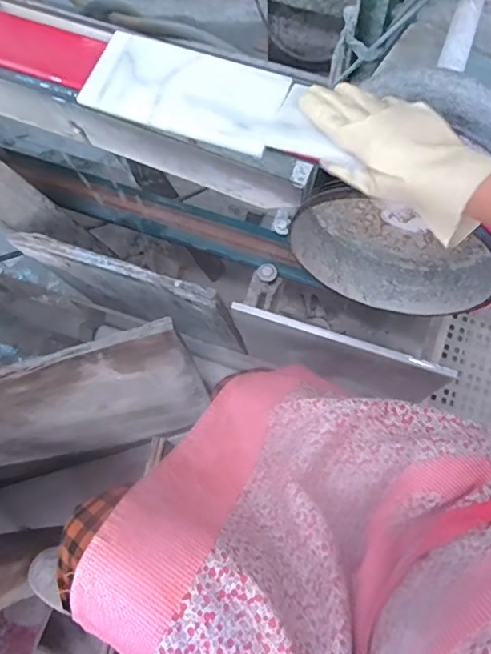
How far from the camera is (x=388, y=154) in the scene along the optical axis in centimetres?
44.0

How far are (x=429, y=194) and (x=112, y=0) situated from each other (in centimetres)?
167.6

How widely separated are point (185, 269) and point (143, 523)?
0.997m

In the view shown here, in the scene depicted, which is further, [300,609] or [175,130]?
[175,130]

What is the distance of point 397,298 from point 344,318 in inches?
20.60

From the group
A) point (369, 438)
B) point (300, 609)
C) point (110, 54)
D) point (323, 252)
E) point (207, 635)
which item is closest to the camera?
point (207, 635)

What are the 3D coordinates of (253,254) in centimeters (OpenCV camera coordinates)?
(1.4, -11.3, 79.9)

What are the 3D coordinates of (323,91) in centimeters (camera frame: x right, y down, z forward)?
(7.6, -22.8, 49.7)

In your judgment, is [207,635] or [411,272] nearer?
[207,635]

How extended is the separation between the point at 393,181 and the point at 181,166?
9.34 inches

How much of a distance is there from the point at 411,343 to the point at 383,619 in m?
0.937

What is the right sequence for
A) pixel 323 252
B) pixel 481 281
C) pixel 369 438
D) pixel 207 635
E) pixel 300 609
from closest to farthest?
pixel 207 635, pixel 300 609, pixel 369 438, pixel 481 281, pixel 323 252

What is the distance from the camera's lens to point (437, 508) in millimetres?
417

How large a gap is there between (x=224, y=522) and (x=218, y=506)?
24 mm

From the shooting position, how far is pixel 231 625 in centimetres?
35.1

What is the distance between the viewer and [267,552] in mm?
418

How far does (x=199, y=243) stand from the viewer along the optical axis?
0.816 m

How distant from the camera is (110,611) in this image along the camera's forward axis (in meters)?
0.358

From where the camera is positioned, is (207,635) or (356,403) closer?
(207,635)

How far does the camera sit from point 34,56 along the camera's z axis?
575 mm

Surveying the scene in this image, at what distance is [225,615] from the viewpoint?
1.155ft

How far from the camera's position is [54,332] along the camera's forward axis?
111.6 centimetres

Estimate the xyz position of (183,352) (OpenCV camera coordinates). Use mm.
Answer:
(-86, 37, 713)
